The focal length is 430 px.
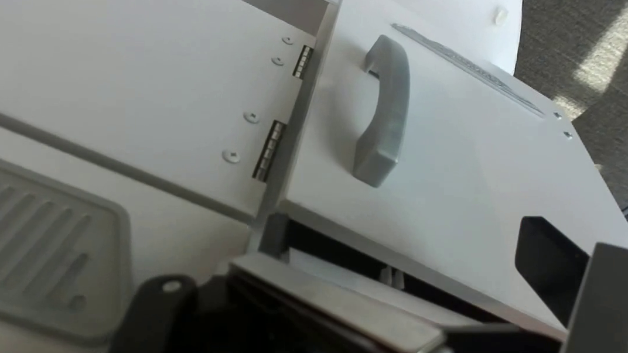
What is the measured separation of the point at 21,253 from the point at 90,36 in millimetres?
121

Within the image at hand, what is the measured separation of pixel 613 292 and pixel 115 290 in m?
0.13

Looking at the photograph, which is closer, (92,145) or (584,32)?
(92,145)

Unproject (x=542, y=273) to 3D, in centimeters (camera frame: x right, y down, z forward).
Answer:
(7.6, 3.2, 14.2)

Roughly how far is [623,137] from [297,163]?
1.47 metres

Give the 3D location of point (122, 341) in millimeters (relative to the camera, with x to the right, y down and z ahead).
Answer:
(-41, 36, 94)

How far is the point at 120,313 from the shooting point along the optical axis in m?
0.12

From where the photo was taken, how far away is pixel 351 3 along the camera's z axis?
1.079ft

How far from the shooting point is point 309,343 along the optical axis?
8.6 cm

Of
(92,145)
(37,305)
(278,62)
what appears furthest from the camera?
(278,62)

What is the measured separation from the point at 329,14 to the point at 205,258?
271 mm

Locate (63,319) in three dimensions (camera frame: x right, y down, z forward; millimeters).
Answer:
(-67, 38, 117)

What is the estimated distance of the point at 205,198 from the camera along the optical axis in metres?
0.17

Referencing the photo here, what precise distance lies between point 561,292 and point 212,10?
0.24 metres

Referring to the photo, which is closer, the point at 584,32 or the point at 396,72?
the point at 396,72

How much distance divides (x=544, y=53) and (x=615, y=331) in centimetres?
128.5

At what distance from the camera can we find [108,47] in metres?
0.20

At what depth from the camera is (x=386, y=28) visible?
32.9 centimetres

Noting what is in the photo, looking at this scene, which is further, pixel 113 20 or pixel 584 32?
pixel 584 32

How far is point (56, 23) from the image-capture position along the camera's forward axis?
0.655 feet

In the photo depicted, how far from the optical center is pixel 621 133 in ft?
4.21

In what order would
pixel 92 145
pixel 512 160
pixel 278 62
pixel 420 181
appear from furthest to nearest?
pixel 512 160
pixel 278 62
pixel 420 181
pixel 92 145

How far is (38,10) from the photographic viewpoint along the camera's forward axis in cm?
20.1
